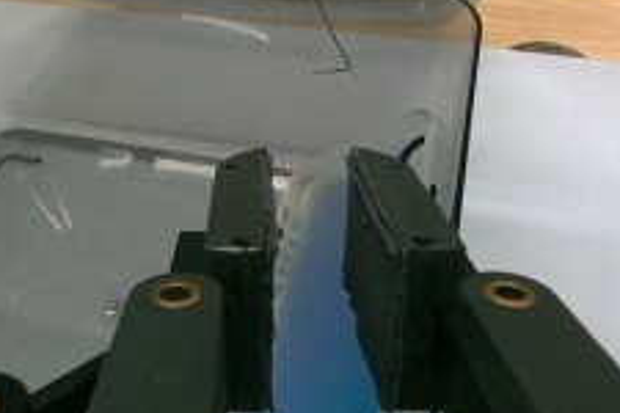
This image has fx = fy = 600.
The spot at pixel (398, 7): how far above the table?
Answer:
89 mm
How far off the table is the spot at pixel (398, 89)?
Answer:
54 mm
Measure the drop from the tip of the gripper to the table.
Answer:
116 mm
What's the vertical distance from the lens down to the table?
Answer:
205 mm
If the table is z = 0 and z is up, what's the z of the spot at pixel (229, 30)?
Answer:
70 mm
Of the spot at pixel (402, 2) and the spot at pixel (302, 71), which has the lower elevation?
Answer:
The spot at pixel (302, 71)
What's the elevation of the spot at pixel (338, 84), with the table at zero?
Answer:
51 mm
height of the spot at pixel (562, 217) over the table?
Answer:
0 mm
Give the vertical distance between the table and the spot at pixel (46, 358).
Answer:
0 mm
